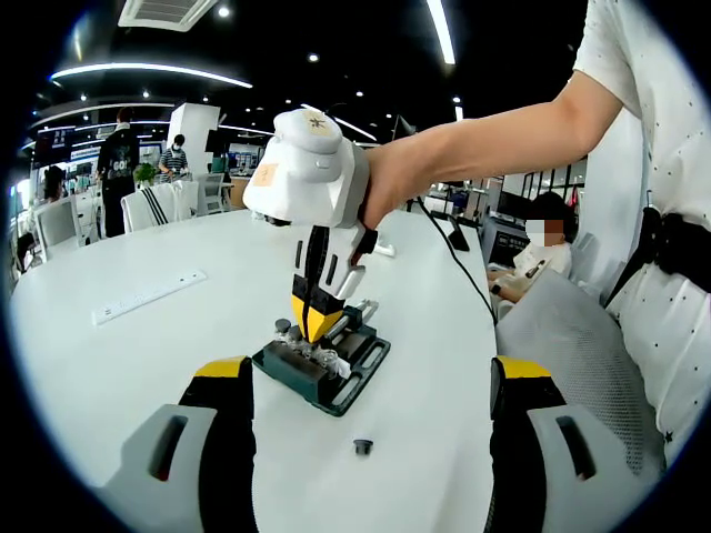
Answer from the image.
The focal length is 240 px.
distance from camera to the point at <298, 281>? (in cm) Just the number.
20.7
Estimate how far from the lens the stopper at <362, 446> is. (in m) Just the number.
0.163
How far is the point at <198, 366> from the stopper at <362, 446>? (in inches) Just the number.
8.4
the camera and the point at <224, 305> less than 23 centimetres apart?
No.
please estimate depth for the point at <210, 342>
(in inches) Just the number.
10.2
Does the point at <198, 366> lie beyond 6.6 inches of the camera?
Yes.
